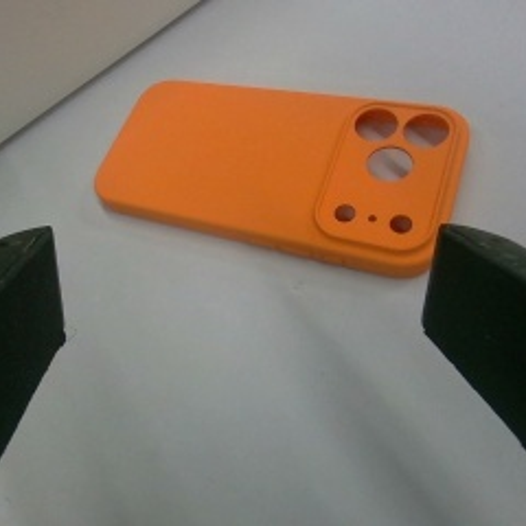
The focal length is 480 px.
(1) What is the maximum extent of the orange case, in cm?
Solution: 15.1 centimetres.
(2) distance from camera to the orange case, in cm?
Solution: 20.1 centimetres.
